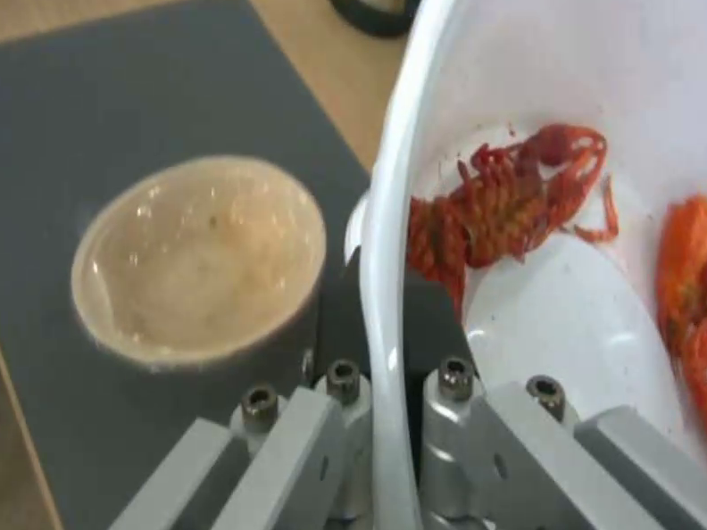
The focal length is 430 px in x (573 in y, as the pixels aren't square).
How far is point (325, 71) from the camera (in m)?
0.623
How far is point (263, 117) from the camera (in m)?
0.550
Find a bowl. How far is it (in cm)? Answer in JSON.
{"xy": [202, 260], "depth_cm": 42.3}
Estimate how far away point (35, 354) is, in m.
0.358
